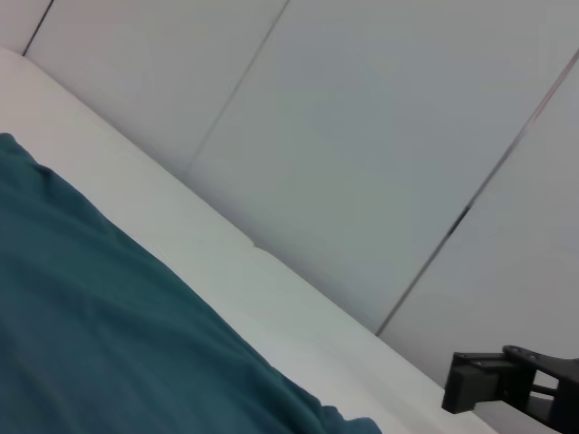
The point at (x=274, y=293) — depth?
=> about 28.9 inches
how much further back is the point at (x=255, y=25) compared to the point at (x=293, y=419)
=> about 19.9 inches
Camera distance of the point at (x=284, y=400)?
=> about 18.3 inches
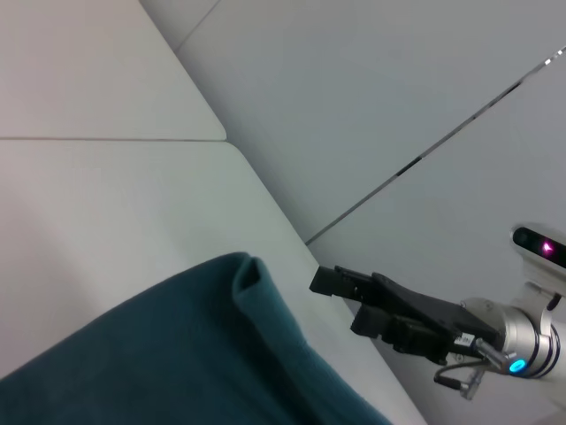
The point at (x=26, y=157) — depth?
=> about 19.5 inches
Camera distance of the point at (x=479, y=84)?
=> about 27.5 inches
